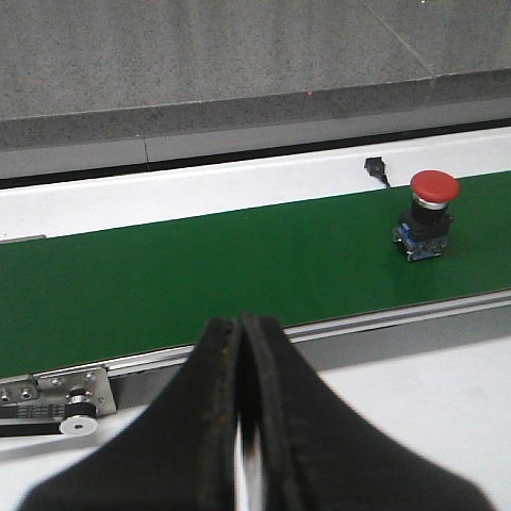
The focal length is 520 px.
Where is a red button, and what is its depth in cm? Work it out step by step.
Location: (437, 186)
Opposite edges: (412, 186), (459, 186)
Size in the image = 459 − 412 = 47 px
Real size ≈ 3.6 cm
Distance from the camera = focal length × real size / size in the image = 520 × 3.6 / 47 = 39.8 cm
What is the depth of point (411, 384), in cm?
45.1
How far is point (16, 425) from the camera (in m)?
0.387
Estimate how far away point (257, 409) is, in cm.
9.2
